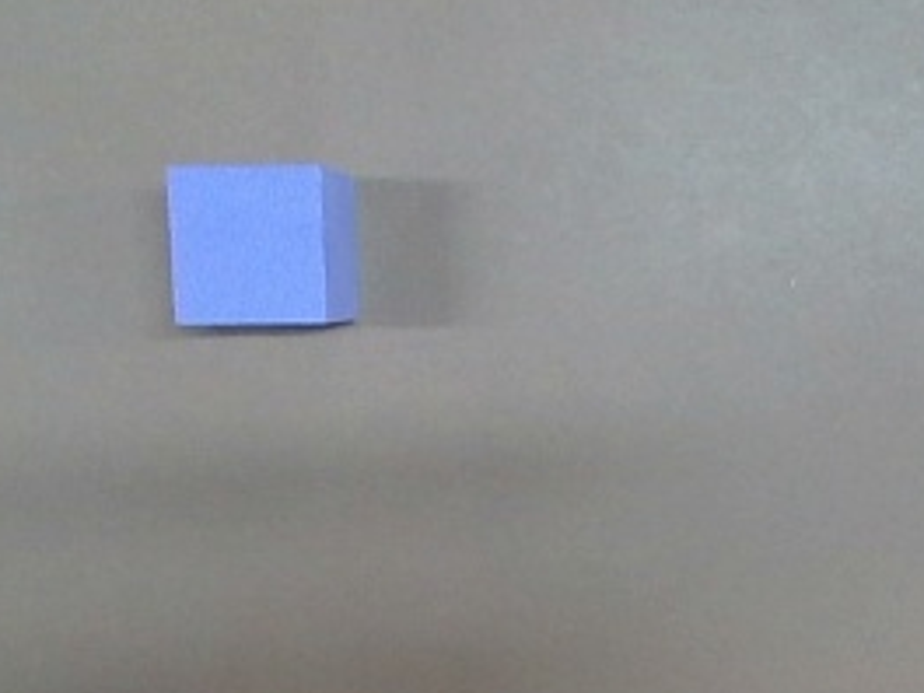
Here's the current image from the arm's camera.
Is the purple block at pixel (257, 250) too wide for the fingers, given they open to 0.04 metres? yes
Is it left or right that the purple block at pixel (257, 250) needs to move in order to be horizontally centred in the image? right
